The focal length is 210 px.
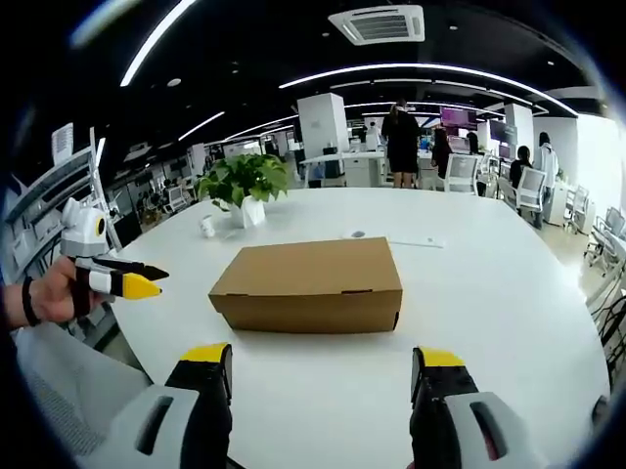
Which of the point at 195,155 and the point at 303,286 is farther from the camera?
the point at 195,155

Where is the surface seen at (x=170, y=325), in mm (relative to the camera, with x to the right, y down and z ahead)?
(-336, 168, 350)

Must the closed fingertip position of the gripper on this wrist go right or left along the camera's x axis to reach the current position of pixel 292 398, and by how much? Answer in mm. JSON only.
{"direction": "left", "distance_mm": 48}

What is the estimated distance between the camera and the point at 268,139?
18.038ft

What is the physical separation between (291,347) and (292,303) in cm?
8.0

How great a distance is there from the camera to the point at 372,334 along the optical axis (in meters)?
0.297

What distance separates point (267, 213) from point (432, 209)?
71.7 cm

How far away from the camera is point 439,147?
211.4cm

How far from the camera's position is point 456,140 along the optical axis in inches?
96.00

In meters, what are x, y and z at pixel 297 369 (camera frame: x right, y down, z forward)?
(-0.033, 0.170, 0.259)

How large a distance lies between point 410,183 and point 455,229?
7.692ft

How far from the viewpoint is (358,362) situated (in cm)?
25.9

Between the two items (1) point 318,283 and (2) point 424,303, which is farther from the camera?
(2) point 424,303

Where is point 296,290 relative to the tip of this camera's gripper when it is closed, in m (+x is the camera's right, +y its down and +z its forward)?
(-0.044, -0.001, 0.151)

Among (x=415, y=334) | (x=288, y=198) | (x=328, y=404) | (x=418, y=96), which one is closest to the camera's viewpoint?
(x=328, y=404)

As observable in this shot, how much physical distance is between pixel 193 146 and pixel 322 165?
14.096ft

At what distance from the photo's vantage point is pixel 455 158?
1.812 metres

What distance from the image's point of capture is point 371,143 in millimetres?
4877

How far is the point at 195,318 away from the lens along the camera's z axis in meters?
0.370

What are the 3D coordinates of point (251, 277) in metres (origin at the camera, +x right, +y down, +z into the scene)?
(-0.113, 0.043, 0.323)

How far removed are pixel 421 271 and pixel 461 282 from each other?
0.095 meters

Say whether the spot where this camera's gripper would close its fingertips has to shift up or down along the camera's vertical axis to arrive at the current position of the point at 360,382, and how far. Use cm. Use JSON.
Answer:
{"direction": "down", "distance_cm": 11.8}

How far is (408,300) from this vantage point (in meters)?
0.346

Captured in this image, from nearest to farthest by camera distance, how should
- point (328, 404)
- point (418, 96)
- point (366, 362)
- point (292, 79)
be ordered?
point (328, 404) < point (366, 362) < point (292, 79) < point (418, 96)

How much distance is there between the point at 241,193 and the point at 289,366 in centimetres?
56.4

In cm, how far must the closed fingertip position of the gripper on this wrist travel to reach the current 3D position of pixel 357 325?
18.3

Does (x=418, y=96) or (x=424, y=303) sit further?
(x=418, y=96)
